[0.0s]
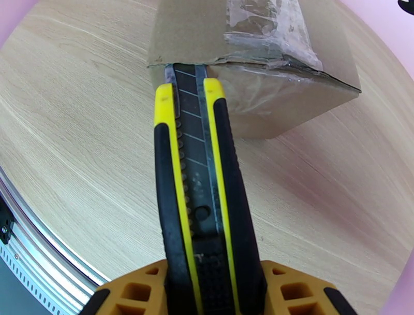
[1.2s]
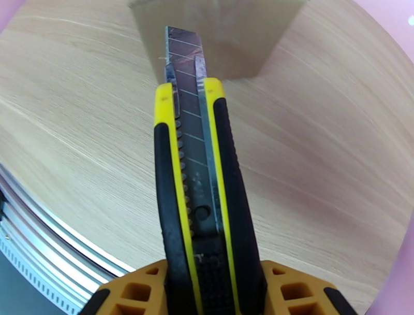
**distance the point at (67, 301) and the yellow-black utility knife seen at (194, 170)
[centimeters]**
Around 35.9cm, point to point.

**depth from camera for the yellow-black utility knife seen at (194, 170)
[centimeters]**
About 8.1cm from the camera.

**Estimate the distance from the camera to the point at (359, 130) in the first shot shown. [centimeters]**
Depth: 29.8cm.

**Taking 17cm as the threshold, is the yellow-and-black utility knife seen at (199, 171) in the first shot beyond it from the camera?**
nope

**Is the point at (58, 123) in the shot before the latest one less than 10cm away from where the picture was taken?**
nope

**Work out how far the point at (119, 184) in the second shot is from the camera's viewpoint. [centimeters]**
Approximately 25.2cm.

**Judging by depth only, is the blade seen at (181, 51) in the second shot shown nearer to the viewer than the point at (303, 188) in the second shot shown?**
yep

